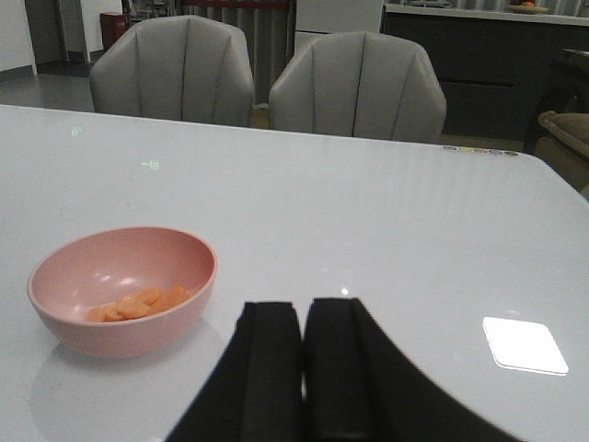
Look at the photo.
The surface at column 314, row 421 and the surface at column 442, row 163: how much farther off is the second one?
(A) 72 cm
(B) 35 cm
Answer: A
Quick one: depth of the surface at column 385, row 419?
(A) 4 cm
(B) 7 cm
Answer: B
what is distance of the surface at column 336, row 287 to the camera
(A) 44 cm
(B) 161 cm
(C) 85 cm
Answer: A
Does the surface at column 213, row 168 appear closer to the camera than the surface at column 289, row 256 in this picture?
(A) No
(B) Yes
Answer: A
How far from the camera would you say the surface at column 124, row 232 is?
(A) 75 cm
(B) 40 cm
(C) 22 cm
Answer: B
